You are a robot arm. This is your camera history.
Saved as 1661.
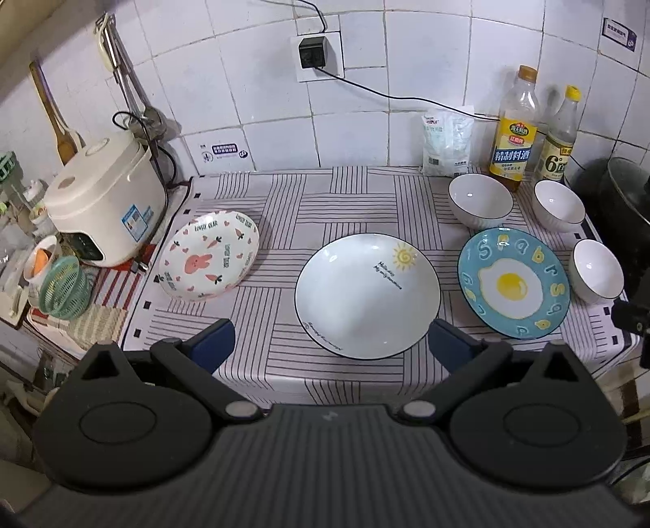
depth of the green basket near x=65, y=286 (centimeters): 48.2
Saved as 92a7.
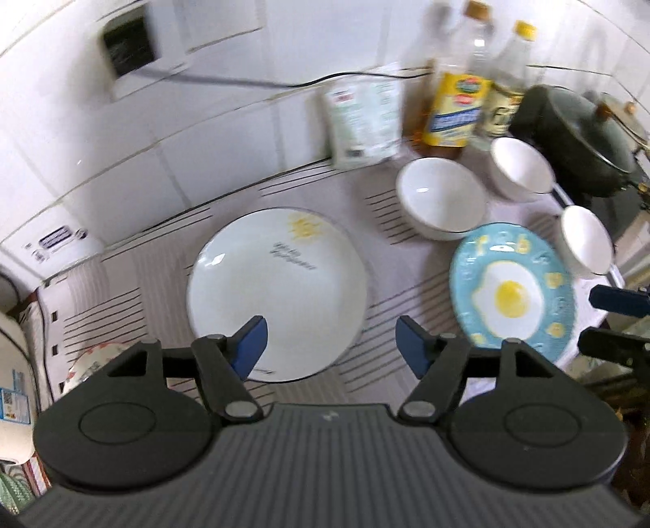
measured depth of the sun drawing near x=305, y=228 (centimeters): 37.0
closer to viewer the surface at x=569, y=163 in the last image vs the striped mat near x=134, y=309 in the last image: striped mat near x=134, y=309 in the last image
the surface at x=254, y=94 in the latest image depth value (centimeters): 33.7
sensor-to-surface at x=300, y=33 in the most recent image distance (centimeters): 28.5
